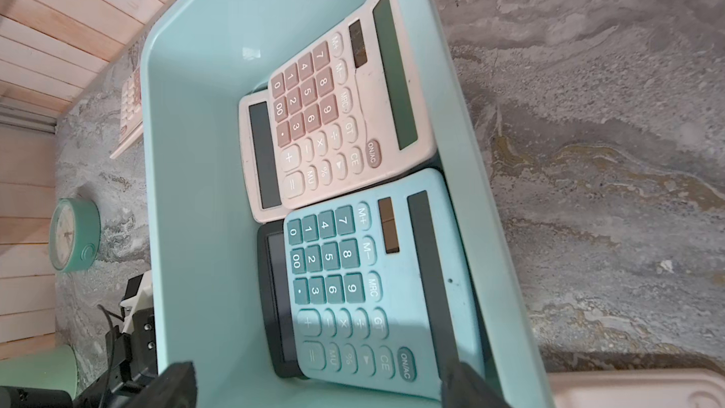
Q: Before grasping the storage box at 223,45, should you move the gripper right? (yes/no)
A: No.
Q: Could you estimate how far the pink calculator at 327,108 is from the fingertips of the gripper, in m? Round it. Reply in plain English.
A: The distance from the fingertips to the pink calculator at 327,108 is 0.19m.
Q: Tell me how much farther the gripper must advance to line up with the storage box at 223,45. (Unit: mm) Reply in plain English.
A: Only counting the approach direction, the storage box at 223,45 is forward of the fingertip plane by 240mm.
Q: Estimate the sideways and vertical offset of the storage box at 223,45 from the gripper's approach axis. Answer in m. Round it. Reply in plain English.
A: In the gripper frame, pointing the fingers straight at the storage box at 223,45 calls for a shift of 0.08m left and 0.06m up.
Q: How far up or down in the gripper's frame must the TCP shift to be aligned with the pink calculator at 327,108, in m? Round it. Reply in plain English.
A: The TCP, moving up or down in the tool frame to center on the pink calculator at 327,108, needs to go 0.02m up.
